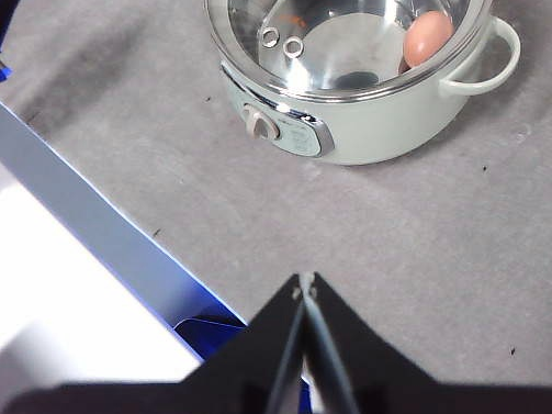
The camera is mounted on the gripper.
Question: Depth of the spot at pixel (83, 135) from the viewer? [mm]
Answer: 565 mm.

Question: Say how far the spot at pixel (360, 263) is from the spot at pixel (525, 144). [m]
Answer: 0.195 m.

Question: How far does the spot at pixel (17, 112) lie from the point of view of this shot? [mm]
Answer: 594 mm.

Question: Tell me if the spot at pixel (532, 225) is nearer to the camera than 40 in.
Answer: Yes.

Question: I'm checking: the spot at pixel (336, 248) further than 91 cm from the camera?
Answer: No.

